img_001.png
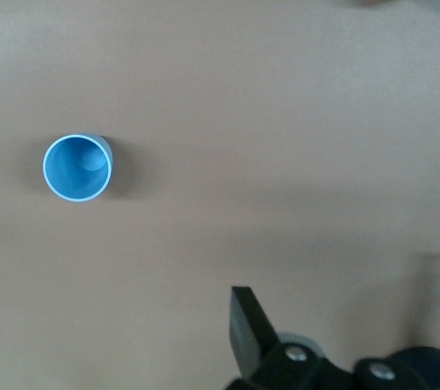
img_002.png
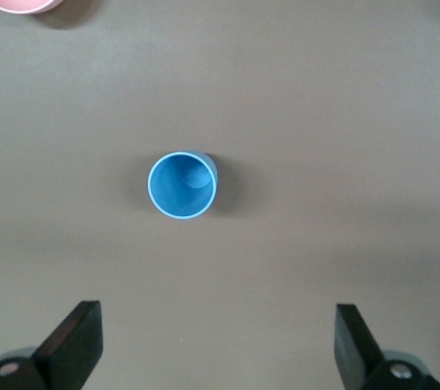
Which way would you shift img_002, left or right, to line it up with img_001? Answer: left
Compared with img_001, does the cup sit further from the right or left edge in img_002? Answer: left
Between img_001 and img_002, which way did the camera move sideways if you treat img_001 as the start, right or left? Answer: left
